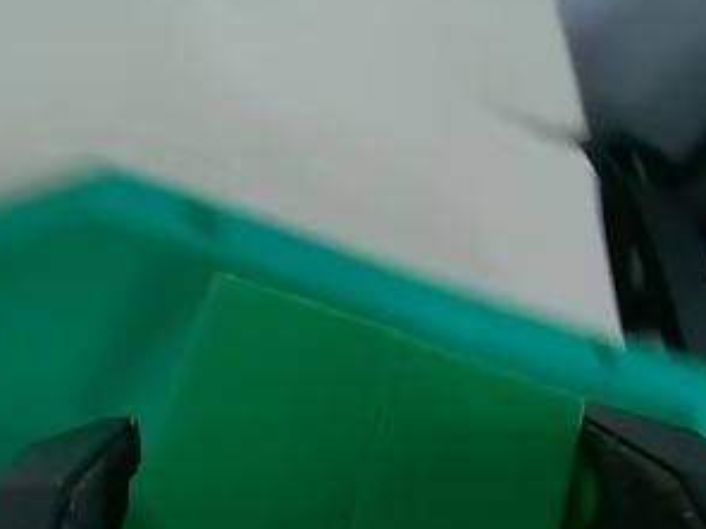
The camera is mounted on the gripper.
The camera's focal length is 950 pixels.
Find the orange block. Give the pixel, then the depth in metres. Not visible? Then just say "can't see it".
can't see it
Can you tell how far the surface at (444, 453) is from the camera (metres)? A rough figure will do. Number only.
0.09
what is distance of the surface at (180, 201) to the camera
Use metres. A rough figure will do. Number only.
0.14
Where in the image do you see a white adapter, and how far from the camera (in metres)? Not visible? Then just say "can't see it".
can't see it
